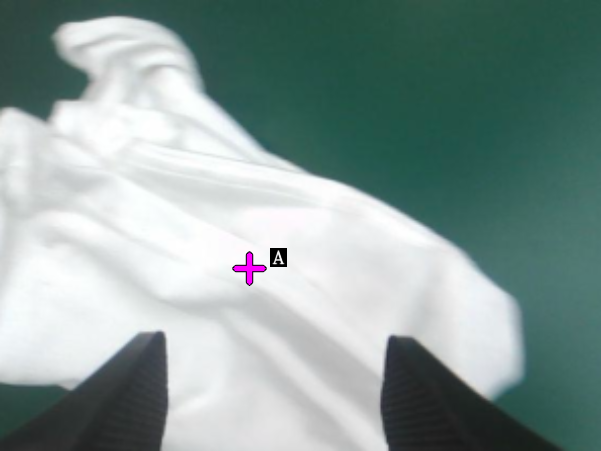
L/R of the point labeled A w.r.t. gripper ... left
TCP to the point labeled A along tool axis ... 135 millimeters
